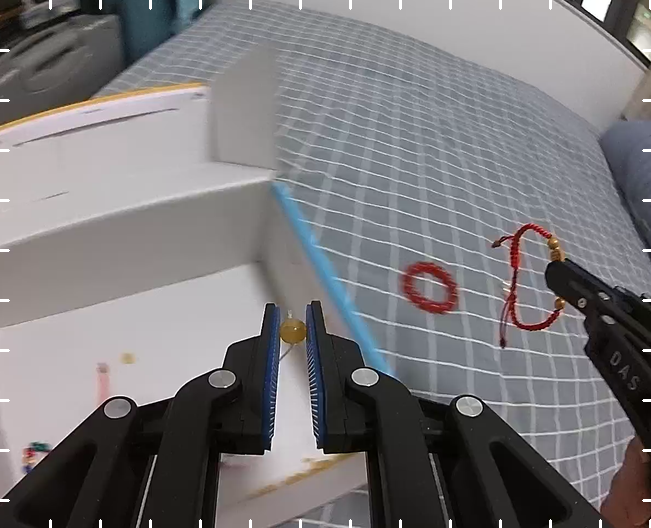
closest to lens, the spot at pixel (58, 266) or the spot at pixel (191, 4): the spot at pixel (58, 266)
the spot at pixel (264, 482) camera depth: 0.24 m
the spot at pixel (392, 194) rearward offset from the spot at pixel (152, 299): 0.19 m
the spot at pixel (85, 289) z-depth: 0.25 m
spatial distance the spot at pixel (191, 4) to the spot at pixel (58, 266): 0.91 m
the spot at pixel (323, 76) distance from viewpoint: 0.70 m
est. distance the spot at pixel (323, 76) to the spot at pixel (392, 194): 0.41 m
